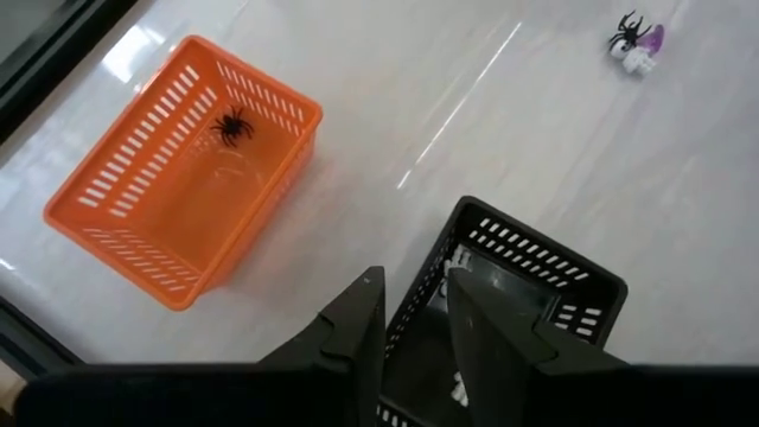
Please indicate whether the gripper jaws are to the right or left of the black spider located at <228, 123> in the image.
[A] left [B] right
B
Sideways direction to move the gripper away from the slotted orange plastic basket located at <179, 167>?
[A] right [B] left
A
